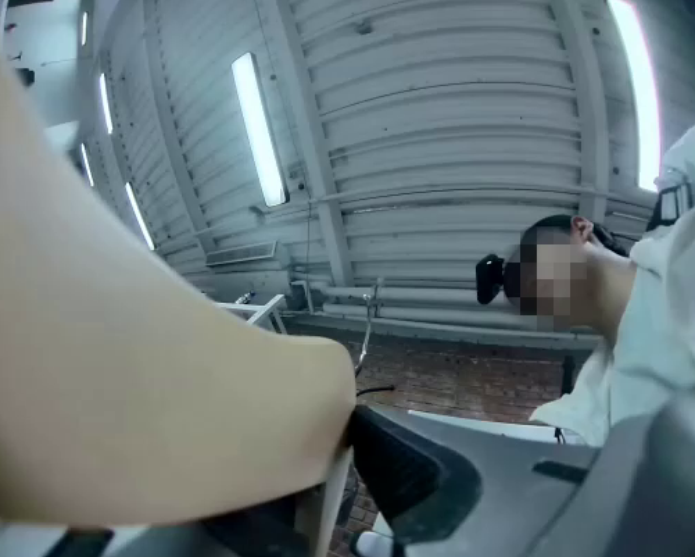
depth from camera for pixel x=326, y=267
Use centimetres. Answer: I'd say 208.5 cm.
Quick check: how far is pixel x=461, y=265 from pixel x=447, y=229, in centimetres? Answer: Somewhere around 31.5 cm.
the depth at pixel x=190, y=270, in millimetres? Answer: 3078 mm.
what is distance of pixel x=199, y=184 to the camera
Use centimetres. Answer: It's about 217.9 cm away.
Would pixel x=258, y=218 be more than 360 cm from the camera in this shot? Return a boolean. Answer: false
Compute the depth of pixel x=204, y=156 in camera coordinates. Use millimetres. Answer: Depth: 1960 mm.
